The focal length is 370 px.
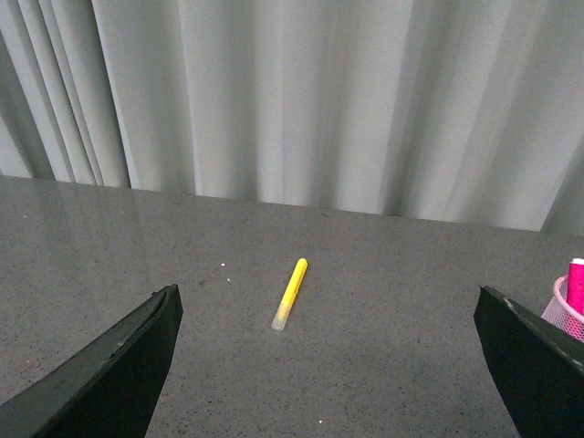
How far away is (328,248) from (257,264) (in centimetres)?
12.0

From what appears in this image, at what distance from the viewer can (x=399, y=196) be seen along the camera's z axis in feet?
2.288

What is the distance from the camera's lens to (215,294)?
488 millimetres

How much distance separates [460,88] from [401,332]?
0.381m

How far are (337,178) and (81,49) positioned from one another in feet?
1.576

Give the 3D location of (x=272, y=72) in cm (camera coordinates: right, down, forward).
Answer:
(-3.0, -24.2, 57.8)

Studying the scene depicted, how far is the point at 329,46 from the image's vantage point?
551mm

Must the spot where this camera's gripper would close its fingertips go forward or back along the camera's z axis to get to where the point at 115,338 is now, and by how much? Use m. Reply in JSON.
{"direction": "back", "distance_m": 0.026}

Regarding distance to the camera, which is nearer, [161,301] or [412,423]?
[161,301]

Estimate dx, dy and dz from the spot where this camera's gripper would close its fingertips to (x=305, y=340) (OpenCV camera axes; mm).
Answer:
(7, 115, 327)

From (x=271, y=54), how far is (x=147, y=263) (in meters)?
0.371

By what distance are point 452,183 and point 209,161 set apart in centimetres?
44.1

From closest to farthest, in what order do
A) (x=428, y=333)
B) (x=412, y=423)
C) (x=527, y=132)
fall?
(x=412, y=423) → (x=428, y=333) → (x=527, y=132)

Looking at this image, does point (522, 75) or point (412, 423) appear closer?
point (412, 423)

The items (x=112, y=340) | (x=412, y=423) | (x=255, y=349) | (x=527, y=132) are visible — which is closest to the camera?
(x=112, y=340)

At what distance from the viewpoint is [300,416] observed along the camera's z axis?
0.349 metres

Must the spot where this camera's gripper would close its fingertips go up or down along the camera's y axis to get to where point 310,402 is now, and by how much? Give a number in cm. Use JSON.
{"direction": "down", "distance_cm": 15.7}

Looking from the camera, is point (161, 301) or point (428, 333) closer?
point (161, 301)

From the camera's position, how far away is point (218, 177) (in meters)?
0.702

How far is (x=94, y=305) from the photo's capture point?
0.461 m

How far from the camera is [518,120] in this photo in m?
0.593

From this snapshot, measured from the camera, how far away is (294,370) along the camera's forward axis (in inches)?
15.46

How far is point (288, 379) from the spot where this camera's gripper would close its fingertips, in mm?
316

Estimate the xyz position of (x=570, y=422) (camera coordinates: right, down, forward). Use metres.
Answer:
(0.055, 0.039, 0.071)

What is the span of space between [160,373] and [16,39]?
2.472 ft

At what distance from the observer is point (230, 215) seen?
667 mm

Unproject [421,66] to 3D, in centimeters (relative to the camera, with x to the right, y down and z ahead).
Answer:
(20.1, -24.6, 56.1)
